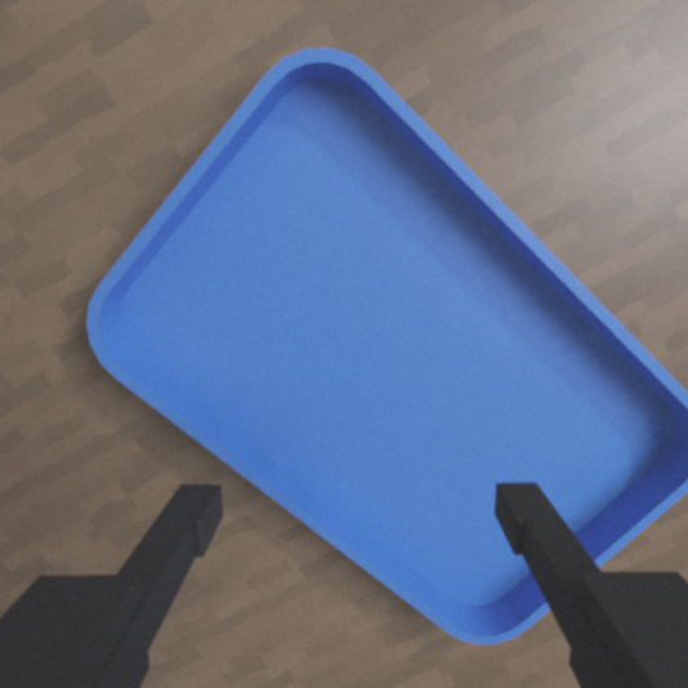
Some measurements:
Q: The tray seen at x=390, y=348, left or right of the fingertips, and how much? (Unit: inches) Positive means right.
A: 0.7
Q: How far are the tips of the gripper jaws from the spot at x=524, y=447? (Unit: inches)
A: 5.8
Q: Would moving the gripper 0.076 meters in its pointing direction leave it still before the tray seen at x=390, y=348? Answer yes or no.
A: yes
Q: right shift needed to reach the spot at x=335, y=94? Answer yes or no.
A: no
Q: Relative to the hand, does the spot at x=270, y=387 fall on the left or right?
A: left
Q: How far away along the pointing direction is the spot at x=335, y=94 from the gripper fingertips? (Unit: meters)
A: 0.104
